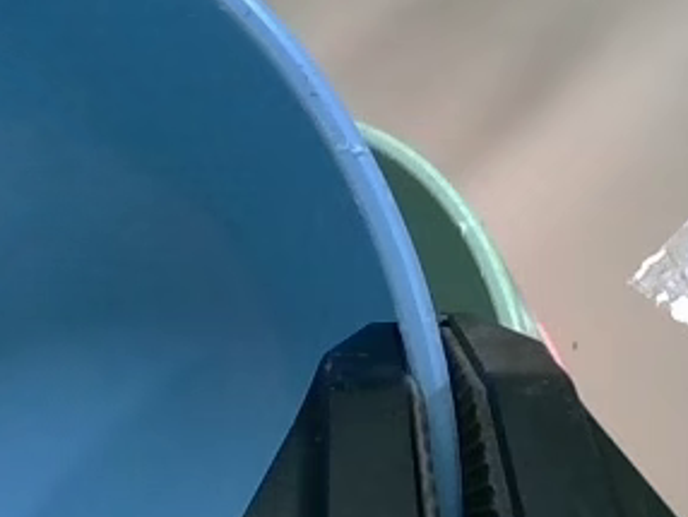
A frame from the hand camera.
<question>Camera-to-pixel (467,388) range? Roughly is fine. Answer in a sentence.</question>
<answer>That's 0.08m.</answer>
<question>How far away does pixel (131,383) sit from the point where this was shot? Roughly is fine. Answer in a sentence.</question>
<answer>It's about 0.12m away.</answer>
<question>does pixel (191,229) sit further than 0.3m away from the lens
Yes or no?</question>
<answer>No.</answer>
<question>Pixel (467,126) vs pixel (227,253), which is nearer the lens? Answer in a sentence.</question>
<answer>It's pixel (227,253).</answer>
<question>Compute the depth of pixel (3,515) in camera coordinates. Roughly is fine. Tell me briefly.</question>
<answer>Looks like 0.13m.</answer>
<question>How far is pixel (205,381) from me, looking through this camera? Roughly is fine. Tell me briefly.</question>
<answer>0.12m, roughly.</answer>
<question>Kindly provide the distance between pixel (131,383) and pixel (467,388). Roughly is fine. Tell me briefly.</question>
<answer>Best guess: 0.06m.</answer>
